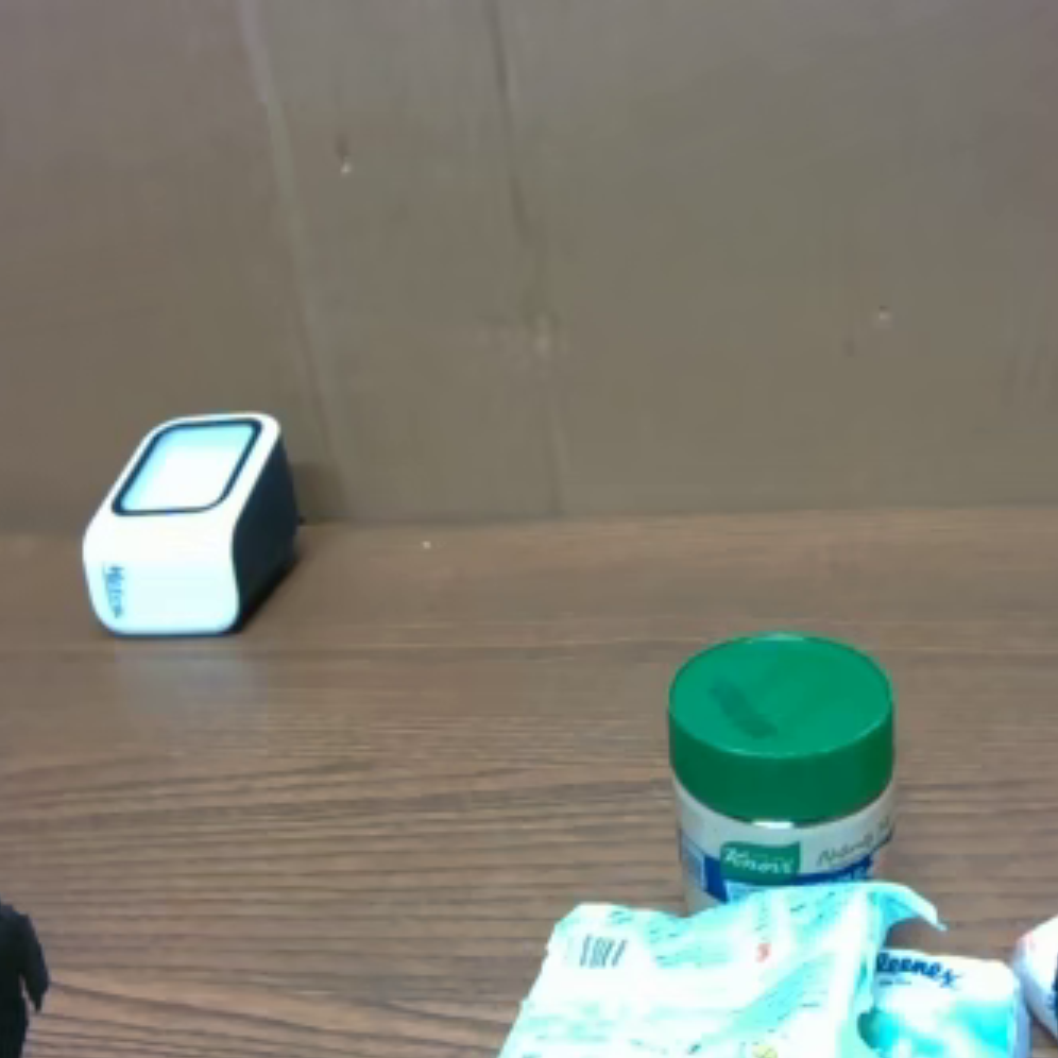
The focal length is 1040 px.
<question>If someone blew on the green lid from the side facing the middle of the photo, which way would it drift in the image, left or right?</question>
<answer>right</answer>
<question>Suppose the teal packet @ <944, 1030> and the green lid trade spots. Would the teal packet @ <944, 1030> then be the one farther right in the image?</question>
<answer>no</answer>
